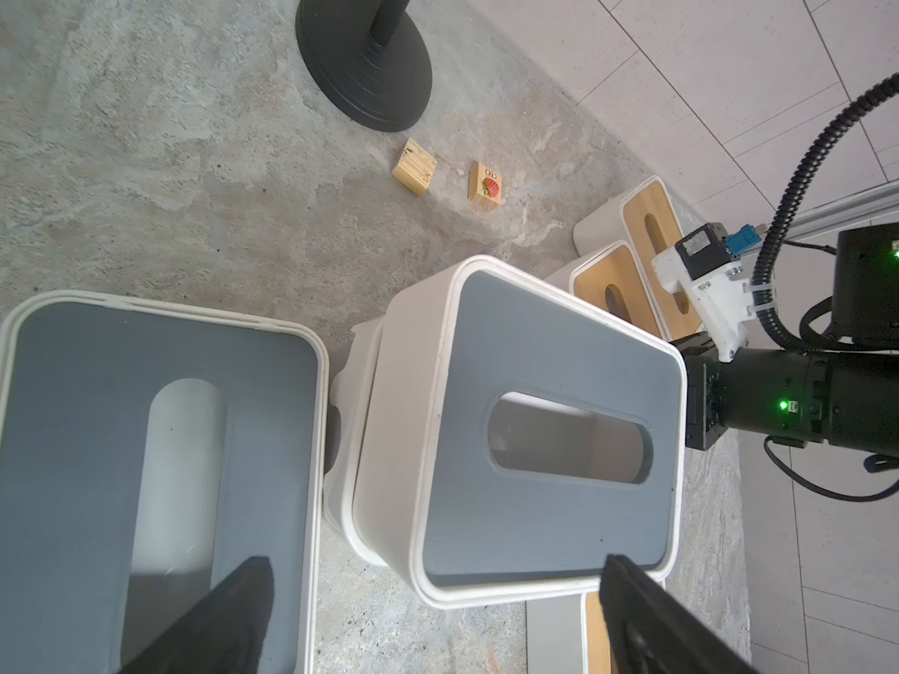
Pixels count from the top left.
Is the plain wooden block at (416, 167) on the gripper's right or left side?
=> Looks like left.
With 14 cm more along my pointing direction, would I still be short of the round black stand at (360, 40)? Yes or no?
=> yes
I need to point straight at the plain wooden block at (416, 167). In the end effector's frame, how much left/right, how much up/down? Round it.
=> It's 0.02 m to the left and 0.08 m up.
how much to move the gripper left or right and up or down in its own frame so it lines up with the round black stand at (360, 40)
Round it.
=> To center the round black stand at (360, 40) on the tool axis, the gripper moves 0.06 m to the left and 0.16 m up.
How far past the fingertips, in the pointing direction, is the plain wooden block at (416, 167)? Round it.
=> 0.27 m along the approach axis.
